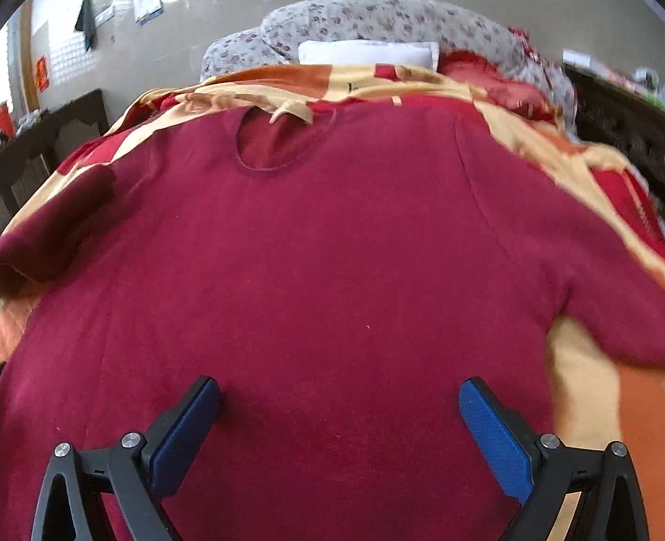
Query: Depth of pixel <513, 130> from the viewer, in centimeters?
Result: ~33.2 cm
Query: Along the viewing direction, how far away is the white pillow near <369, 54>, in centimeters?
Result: ~63.9 cm
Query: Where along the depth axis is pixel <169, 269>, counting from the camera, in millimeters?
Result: ~157 mm
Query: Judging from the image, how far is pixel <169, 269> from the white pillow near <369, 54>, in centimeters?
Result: ~80.3 cm
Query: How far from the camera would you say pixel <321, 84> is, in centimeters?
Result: ~45.1 cm
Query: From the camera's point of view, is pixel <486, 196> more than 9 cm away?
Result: yes
